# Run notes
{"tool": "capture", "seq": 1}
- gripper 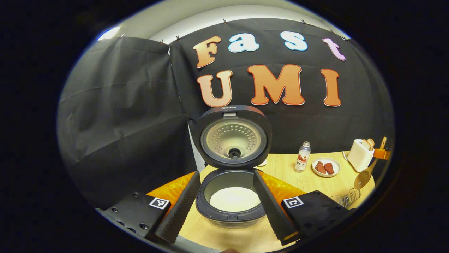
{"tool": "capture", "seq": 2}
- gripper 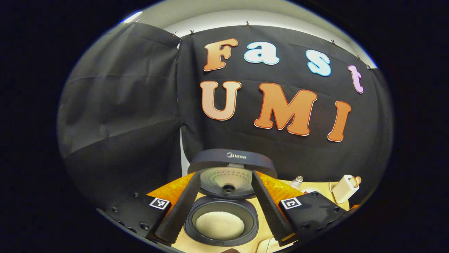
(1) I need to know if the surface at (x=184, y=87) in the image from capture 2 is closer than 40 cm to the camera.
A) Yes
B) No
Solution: B
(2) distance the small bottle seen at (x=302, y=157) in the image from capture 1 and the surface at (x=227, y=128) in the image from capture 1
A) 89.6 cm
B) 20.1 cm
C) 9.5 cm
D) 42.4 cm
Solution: D
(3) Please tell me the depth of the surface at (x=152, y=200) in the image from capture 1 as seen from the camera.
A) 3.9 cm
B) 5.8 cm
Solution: B
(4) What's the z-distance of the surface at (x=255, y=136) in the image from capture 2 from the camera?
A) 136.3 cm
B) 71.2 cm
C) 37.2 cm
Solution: B
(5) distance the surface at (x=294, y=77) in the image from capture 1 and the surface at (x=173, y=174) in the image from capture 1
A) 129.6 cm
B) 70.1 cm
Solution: A
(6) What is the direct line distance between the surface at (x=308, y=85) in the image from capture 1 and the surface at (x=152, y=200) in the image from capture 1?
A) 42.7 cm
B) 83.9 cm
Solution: B
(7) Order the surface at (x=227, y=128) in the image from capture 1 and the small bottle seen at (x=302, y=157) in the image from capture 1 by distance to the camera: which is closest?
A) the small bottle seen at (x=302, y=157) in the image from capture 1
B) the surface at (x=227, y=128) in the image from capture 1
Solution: B
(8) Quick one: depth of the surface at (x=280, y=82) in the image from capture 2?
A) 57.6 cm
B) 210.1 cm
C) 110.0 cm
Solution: A
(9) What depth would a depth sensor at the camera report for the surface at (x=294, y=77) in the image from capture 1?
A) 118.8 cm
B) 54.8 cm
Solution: B
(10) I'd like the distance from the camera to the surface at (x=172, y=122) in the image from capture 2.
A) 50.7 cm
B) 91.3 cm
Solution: B
